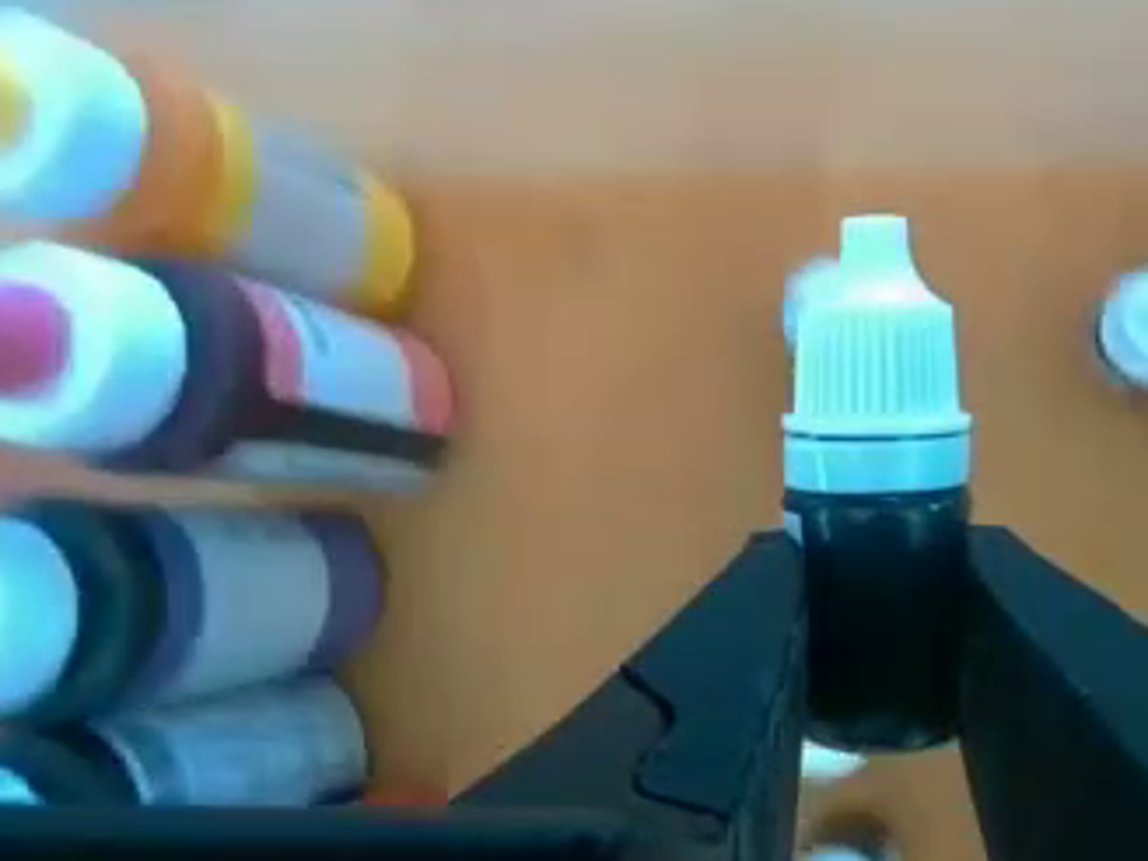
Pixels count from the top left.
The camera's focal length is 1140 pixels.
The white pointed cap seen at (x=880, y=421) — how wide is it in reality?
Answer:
1.5 cm
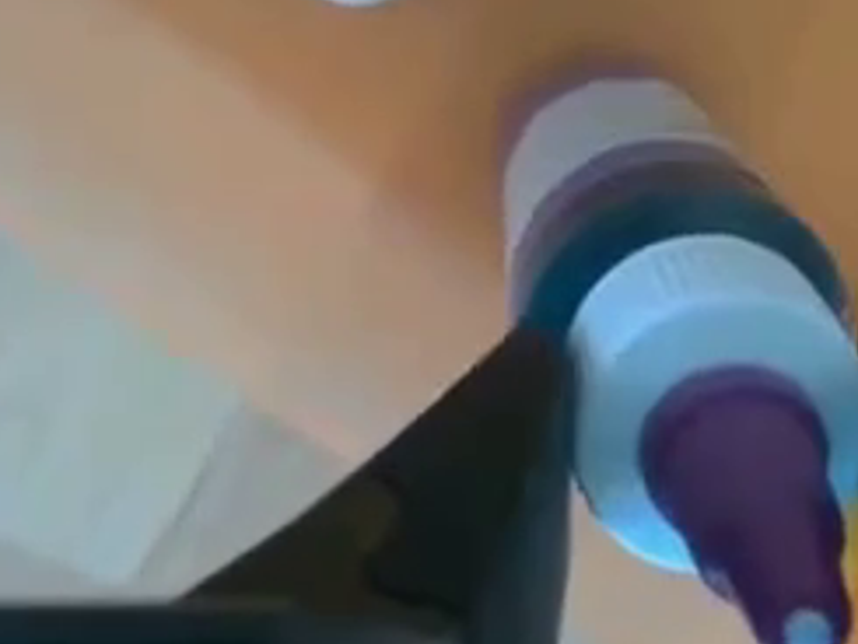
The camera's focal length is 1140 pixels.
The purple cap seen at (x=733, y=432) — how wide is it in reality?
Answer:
1.1 cm
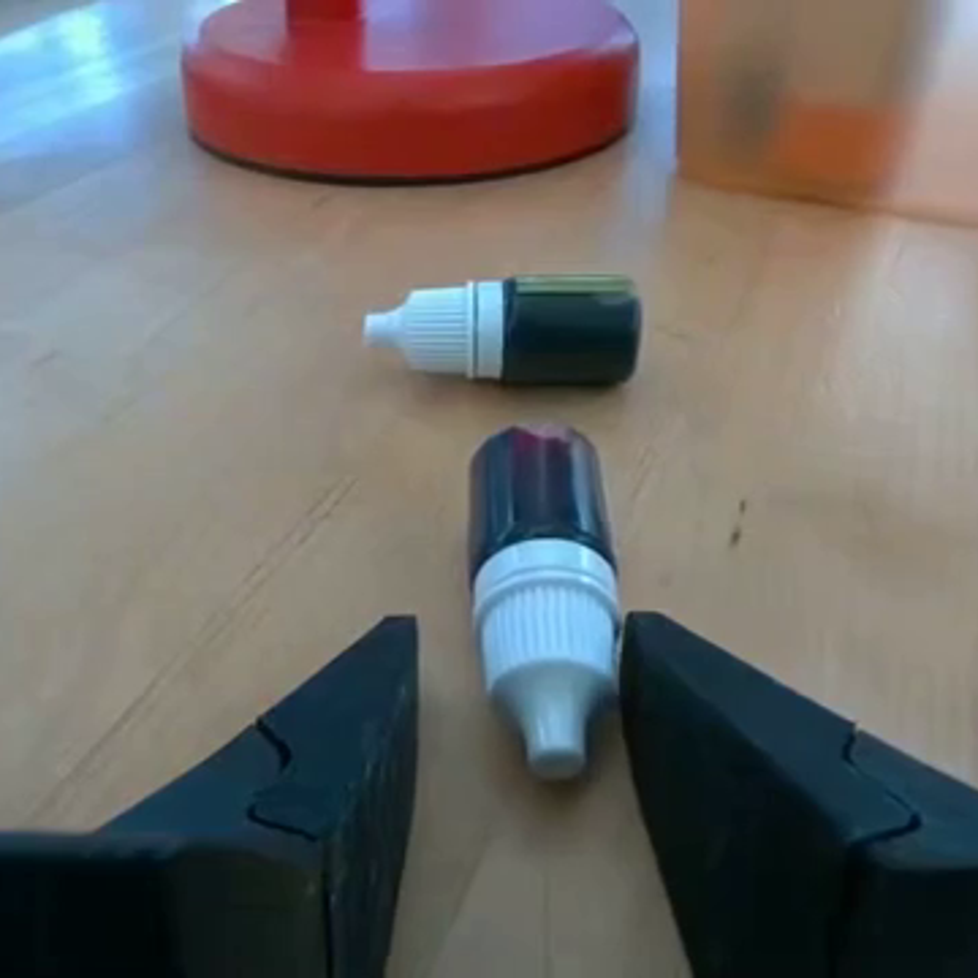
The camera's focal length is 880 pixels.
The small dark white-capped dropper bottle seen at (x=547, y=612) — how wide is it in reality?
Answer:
1.6 cm
